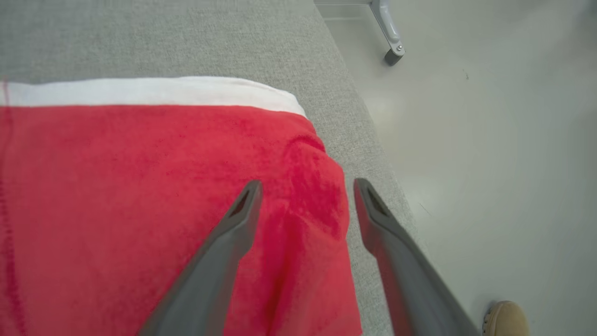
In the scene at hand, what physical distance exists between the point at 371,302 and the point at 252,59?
7.62 inches

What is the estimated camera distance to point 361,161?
0.561 feet

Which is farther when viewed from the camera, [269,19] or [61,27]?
[269,19]

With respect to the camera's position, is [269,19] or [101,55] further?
[269,19]

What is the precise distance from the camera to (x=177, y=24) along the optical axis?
16.8cm

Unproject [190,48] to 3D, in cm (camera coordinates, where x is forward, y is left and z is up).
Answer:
(16.4, 7.7, 8.7)

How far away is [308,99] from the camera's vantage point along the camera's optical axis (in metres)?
0.18

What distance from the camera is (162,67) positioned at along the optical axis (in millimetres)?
153

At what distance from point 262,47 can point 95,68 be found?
0.374 ft

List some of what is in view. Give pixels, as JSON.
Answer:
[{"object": "wheeled leg", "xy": [392, 51]}]

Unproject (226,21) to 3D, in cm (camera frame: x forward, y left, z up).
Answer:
(18.3, 5.7, 11.9)

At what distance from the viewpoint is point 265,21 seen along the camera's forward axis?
196mm

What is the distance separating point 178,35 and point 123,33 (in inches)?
1.41

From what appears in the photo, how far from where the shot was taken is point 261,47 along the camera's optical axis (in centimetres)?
18.4

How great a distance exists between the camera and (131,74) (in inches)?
5.74

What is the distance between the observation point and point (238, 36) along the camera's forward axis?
0.18 metres

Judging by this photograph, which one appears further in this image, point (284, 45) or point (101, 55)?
point (284, 45)

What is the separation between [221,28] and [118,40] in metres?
0.07
